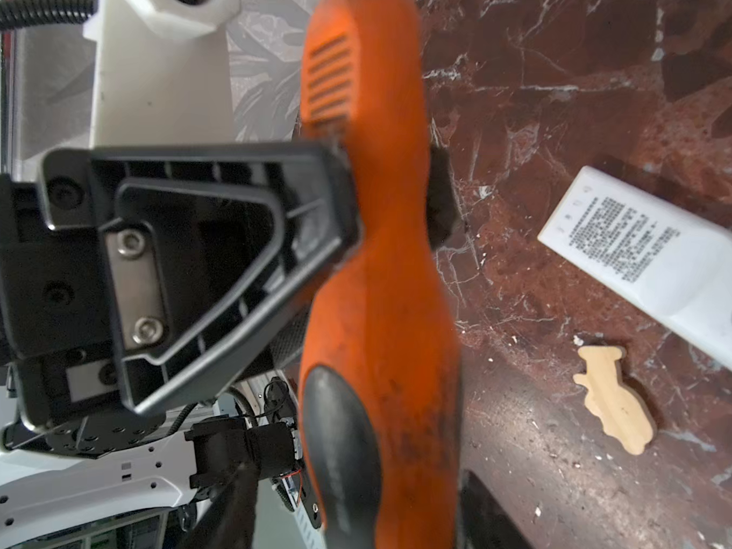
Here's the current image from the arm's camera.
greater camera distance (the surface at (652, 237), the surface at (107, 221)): The surface at (652, 237)
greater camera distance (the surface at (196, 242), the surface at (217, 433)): The surface at (217, 433)
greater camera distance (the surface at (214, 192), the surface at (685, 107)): The surface at (685, 107)
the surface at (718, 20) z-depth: 19.5 cm
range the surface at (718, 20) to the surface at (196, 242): 27.0 cm
